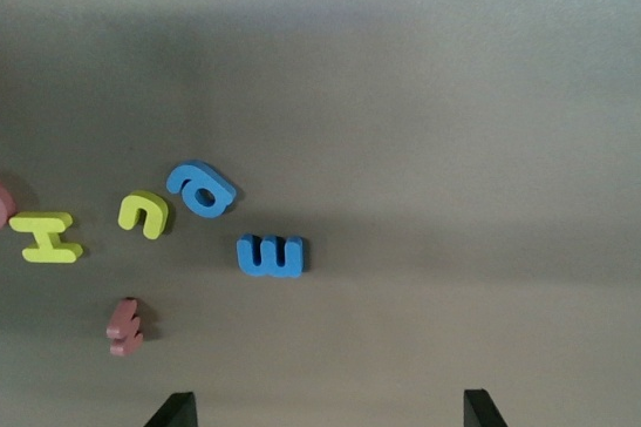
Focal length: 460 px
If the end effector should aim straight at the blue letter located at (266, 256), what in-plane move is needed?
=> Depth aside, aligning with the blue letter located at (266, 256) needs a move of 42 millimetres to the left and 35 millimetres up.
